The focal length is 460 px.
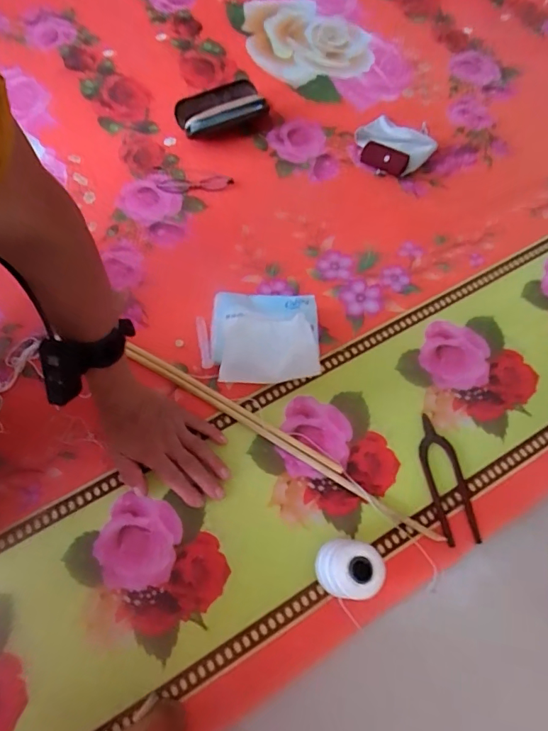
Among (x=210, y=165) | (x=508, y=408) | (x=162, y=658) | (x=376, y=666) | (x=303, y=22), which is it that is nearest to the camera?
(x=162, y=658)

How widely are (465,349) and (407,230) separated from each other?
204mm

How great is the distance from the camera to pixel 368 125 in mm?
772

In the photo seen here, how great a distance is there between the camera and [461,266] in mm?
690

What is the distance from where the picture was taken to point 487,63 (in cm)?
82.5

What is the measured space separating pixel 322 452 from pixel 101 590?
0.948ft

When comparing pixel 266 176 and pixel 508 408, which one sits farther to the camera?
pixel 266 176

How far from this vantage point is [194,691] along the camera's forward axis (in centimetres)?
47.7

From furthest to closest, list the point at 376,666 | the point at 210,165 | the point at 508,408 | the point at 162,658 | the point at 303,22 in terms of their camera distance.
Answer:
the point at 303,22, the point at 210,165, the point at 508,408, the point at 376,666, the point at 162,658

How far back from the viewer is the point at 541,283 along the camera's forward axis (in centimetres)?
67.5

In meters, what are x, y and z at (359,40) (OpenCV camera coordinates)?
(0.156, -0.591, 0.808)

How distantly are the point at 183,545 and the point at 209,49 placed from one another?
2.660ft

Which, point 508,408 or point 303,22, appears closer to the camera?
point 508,408

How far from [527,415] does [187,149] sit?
63.5cm

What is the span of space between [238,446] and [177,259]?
0.288 m

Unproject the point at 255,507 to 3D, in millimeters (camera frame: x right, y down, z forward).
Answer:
(-22, 165, 551)

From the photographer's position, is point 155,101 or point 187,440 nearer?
point 187,440

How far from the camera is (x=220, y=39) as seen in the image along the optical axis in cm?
80.7

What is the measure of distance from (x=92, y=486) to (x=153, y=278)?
0.292 meters

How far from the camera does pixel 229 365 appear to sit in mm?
582

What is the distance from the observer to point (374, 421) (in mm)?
596

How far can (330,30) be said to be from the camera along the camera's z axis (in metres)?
0.808

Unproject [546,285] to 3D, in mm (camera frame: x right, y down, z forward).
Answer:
(397, -118, 677)
